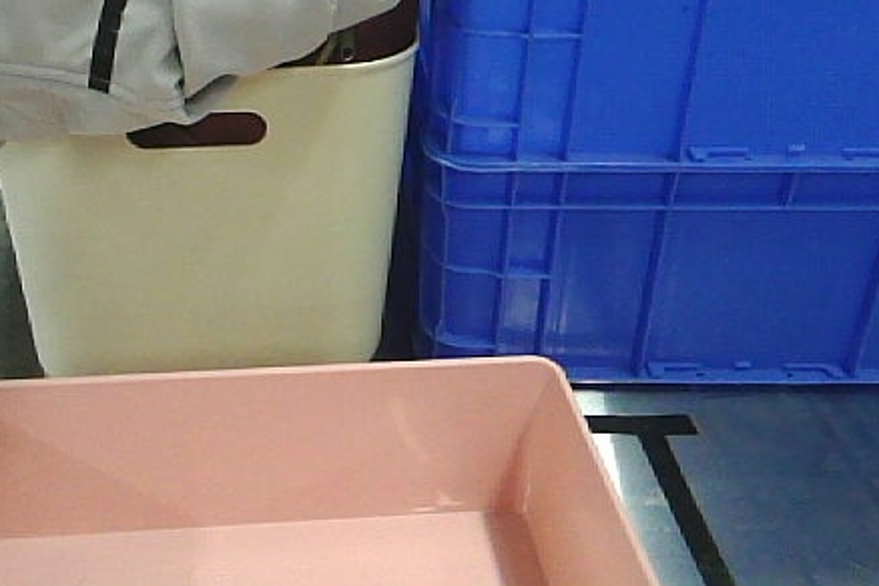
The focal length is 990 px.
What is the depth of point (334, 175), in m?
0.565
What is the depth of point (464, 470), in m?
0.542
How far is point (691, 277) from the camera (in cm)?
62.4
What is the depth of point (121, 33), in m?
0.426
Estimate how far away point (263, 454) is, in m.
0.527
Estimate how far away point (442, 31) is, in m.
0.575
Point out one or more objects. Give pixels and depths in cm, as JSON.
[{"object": "pink plastic bin", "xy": [492, 476], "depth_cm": 54.5}, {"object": "cream plastic basket", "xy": [283, 247], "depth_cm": 58.6}]
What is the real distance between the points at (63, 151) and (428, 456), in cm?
26.0
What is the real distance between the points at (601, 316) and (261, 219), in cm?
23.2
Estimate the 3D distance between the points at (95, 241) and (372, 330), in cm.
18.7
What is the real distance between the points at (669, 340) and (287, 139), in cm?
29.2
